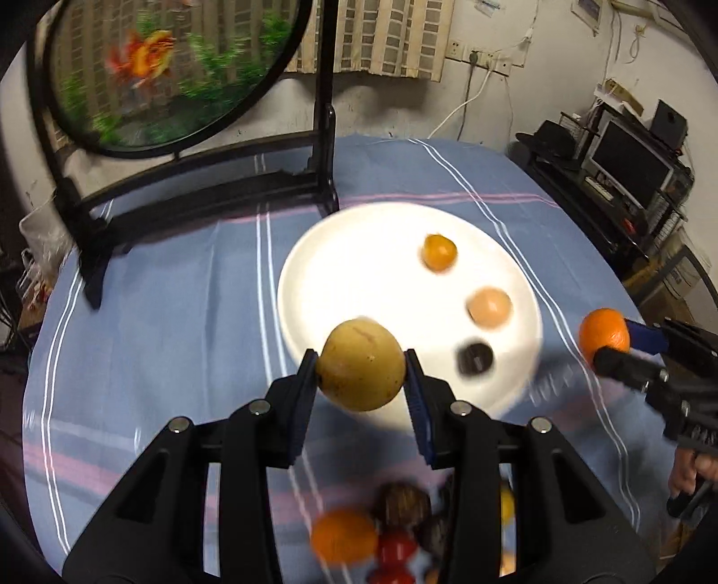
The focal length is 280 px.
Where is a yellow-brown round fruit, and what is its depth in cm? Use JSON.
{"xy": [360, 364], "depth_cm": 10.2}
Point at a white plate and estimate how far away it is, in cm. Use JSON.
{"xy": [357, 264], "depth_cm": 28.9}
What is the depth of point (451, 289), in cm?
28.3
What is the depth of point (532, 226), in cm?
35.6
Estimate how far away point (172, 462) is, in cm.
4.9
